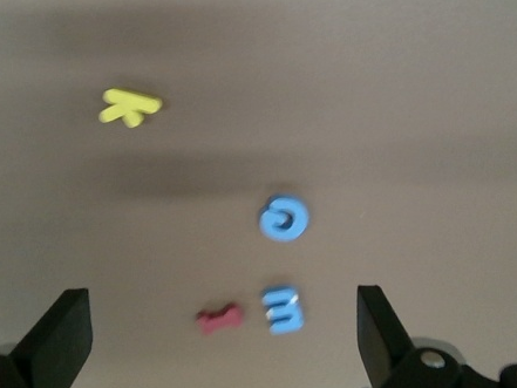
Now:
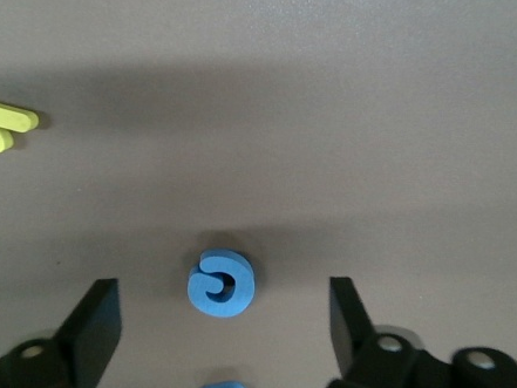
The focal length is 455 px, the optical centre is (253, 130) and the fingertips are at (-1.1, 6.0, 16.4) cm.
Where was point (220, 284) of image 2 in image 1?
[282, 219]
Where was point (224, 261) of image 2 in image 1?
[286, 203]
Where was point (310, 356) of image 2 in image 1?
[351, 264]
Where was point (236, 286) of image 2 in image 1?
[294, 220]
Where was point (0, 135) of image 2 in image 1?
[135, 115]
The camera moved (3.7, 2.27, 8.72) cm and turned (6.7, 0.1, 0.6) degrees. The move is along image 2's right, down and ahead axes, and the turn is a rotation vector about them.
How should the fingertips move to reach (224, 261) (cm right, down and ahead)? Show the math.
Same point in image 1: (286, 203)
Lens distortion: small
With the camera's turn undone = (286, 203) rotated by (-6.7, -0.1, -0.6) degrees = (287, 259)
Disparity in x = 287 - 224 = 63 px
Pixels from centre = 287 - 253 = 34 px
Depth = (focal length · move right - pixels from centre · move ahead) / disparity = (455 · 3.7 - 34 · 8.72) / 63 = (1683.5 - 296.48) / 63 = 1387.02 / 63 = 22.0 cm
Right of the camera = (x - centre x) · depth / focal length = (224 - 253) · 22.0 / 455 = -1.4 cm
Down from the camera = (y - centre y) · depth / focal length = (261 - 130) · 22.0 / 455 = 6.3 cm
Offset = (right, down, depth) - fingertips = (-1.4, 6.3, 22.0) - (-1.1, 6.0, 16.4) = (-0.3, 0.3, 5.6) cm
Would the fingertips close on that exact spot? no
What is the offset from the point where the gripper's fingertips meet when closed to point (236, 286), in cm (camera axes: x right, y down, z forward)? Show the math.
Same point in image 1: (294, 220)
Lens distortion: small
With the camera's turn undone = (294, 220) rotated by (-6.7, -0.1, -0.6) degrees = (296, 276)
Disparity in x = 296 - 236 = 60 px
Pixels from centre = 296 - 253 = 43 px
Depth = (focal length · move right - pixels from centre · move ahead) / disparity = (455 · 3.7 - 43 · 8.72) / 60 = (1683.5 - 374.96) / 60 = 1308.54 / 60 = 21.8 cm
Right of the camera = (x - centre x) · depth / focal length = (236 - 253) · 21.8 / 455 = -0.8 cm
Down from the camera = (y - centre y) · depth / focal length = (286 - 130) · 21.8 / 455 = 7.5 cm
Offset = (right, down, depth) - fingertips = (-0.8, 7.5, 21.8) - (-1.1, 6.0, 16.4) = (0.3, 1.5, 5.4) cm
Would the fingertips close on that exact spot? no
